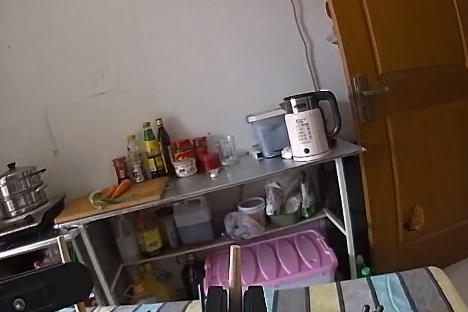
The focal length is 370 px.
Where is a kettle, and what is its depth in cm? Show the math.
Location: (307, 132)
Edge pixels: (306, 92), (321, 156)
Apparent span = sqrt((321 - 306)^2 + (156 - 92)^2) = 66 px
True span: about 23.9 cm
Distance from the camera = focal length * true span / apparent span = 370 * 23.9 / 66 = 134.0 cm
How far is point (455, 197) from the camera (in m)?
1.504
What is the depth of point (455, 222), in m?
1.547
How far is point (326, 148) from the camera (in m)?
1.302
